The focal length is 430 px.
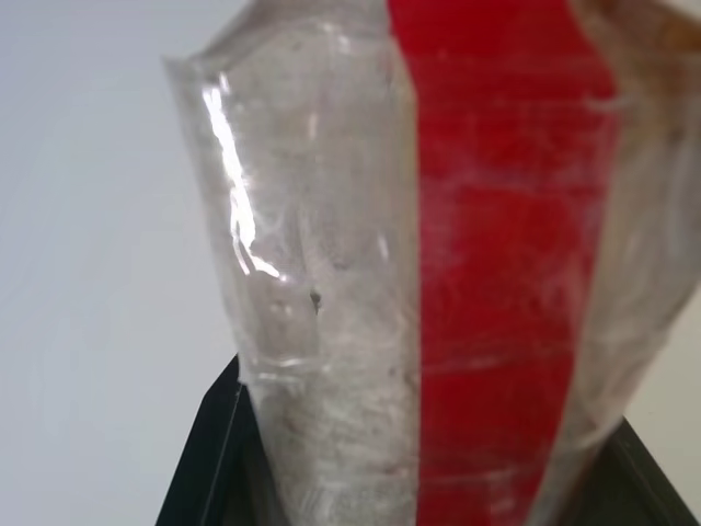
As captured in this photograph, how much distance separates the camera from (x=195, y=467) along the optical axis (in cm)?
6.1

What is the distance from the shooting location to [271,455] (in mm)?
70

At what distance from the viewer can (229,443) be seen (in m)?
0.064

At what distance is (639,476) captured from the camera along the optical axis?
65 millimetres

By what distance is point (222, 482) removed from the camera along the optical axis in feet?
0.194

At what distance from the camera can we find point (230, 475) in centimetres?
6.1

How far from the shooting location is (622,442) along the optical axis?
0.228ft

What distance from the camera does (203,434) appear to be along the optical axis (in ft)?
0.215
